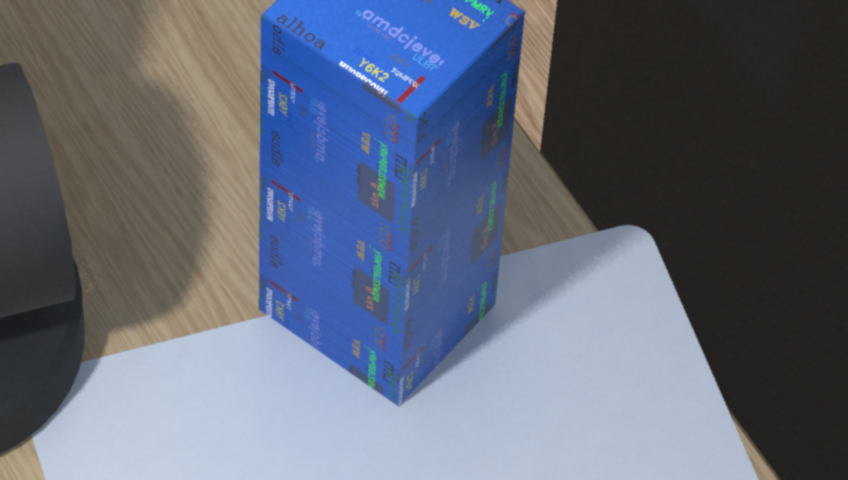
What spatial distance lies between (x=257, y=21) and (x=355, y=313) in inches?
7.93

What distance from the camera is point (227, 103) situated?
168.1 cm

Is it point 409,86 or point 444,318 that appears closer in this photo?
point 409,86

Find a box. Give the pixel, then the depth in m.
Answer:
(384,176), 1.468 m

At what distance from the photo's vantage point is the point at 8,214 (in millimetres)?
1481

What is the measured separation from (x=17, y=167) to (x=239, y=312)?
0.170 m

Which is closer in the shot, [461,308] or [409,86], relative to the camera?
[409,86]

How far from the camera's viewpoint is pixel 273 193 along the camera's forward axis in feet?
5.047

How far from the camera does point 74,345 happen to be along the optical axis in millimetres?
1572

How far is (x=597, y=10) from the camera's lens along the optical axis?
7.375ft

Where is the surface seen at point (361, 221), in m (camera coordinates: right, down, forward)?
(-0.025, -0.007, 1.505)

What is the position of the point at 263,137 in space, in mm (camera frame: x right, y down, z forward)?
(-65, -41, 1512)

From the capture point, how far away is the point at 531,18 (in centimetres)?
265.6

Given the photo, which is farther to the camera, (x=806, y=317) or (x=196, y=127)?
(x=806, y=317)

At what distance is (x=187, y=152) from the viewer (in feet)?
5.463

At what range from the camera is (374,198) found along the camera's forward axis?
1485 millimetres

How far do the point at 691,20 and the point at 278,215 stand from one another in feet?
2.073

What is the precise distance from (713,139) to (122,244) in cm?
61.9
